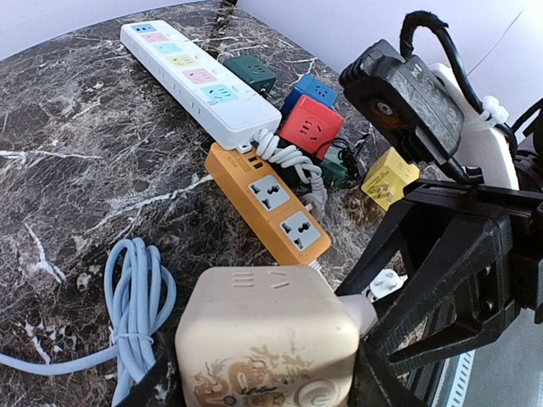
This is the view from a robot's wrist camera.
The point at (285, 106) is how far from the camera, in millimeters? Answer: Roughly 395 mm
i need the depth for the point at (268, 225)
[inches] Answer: Roughly 11 in
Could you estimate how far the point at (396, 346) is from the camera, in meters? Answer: Roughly 0.10 m
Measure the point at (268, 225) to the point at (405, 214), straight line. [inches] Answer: Roughly 6 in
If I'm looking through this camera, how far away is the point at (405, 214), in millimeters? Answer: Roughly 137 mm
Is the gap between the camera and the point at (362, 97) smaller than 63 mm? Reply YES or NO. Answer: NO
